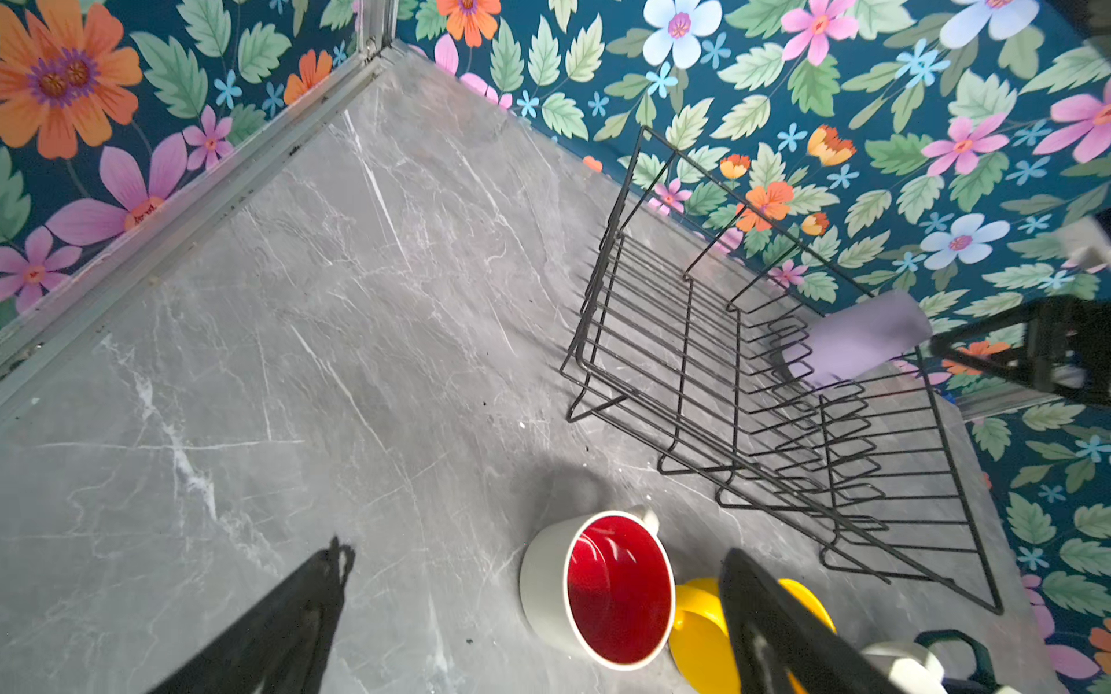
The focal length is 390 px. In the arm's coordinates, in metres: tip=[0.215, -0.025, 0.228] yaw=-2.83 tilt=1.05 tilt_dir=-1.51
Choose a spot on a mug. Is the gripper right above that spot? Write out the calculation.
Mug: at (596, 567)
Going straight down, the gripper lands at: (403, 590)
Offset right in the picture ≈ 0.152 m
Offset up in the picture ≈ 0.014 m
Picture right, in the arm's axes = (cos(yaw), sin(yaw)) = (cos(-2.83), sin(-2.83)) = (-0.952, -0.307)
Picture up, in the arm's axes = (-sin(yaw), cos(yaw)) = (0.307, -0.952)
Move = offset right × picture right + offset up × picture up = 0.152 × (-0.952, -0.307) + 0.014 × (0.307, -0.952) = (-0.140, -0.060) m
Target = tip + move = (0.215, -0.025) + (-0.140, -0.060) = (0.075, -0.085) m
Length of the move = √((-0.140)² + (-0.060)²) = 0.152 m
Lined up (within 0.02 m)? 0.152 ≥ 0.02, so no
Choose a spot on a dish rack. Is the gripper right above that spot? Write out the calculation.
Dish rack: at (696, 372)
Going straight down, the gripper lands at: (403, 590)
Offset right in the picture ≈ 0.317 m
Offset up in the picture ≈ 0.216 m
Picture right, in the arm's axes = (cos(yaw), sin(yaw)) = (cos(-2.83), sin(-2.83)) = (-0.952, -0.307)
Picture up, in the arm's axes = (-sin(yaw), cos(yaw)) = (0.307, -0.952)
Move = offset right × picture right + offset up × picture up = 0.317 × (-0.952, -0.307) + 0.216 × (0.307, -0.952) = (-0.235, -0.303) m
Target = tip + move = (0.215, -0.025) + (-0.235, -0.303) = (-0.020, -0.328) m
Length of the move = √((-0.235)² + (-0.303)²) = 0.383 m
Lined up (within 0.02 m)? 0.383 ≥ 0.02, so no
